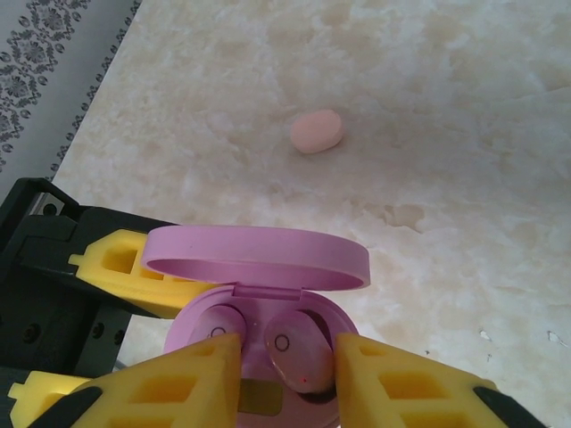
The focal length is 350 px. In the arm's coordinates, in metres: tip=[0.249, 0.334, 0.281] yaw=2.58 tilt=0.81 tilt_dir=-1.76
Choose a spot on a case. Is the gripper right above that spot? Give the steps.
Case: at (259, 259)
Spot straight below the gripper: (288, 350)
Error right in the picture ≈ -0.002 m
Error up in the picture ≈ 0.022 m
Picture right, in the arm's axes = (cos(yaw), sin(yaw)) = (cos(2.58), sin(2.58)) = (-0.846, 0.533)
Picture up, in the arm's axes = (-sin(yaw), cos(yaw)) = (-0.533, -0.846)
Move = error right · picture right + error up · picture up = -0.002 · (-0.846, 0.533) + 0.022 · (-0.533, -0.846) = (-0.010, -0.020) m
Target = tip + move = (0.249, 0.334) + (-0.010, -0.020) = (0.239, 0.314) m
Distance to move = √((-0.010)² + (-0.020)²) = 0.022 m
Lined up (within 0.02 m)? 0.022 ≥ 0.02, so no
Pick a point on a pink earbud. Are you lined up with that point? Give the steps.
Pink earbud: at (302, 349)
Spot straight below the gripper: (288, 350)
Error right in the picture ≈ 0.004 m
Error up in the picture ≈ 0.000 m
Picture right, in the arm's axes = (cos(yaw), sin(yaw)) = (cos(2.58), sin(2.58)) = (-0.846, 0.533)
Picture up, in the arm's axes = (-sin(yaw), cos(yaw)) = (-0.533, -0.846)
Move = error right · picture right + error up · picture up = 0.004 · (-0.846, 0.533) + 0.000 · (-0.533, -0.846) = (-0.003, 0.002) m
Target = tip + move = (0.249, 0.334) + (-0.003, 0.002) = (0.246, 0.336) m
Distance to move = √((-0.003)² + 0.002²) = 0.004 m
Lined up (within 0.02 m)? 0.004 < 0.02, so yes
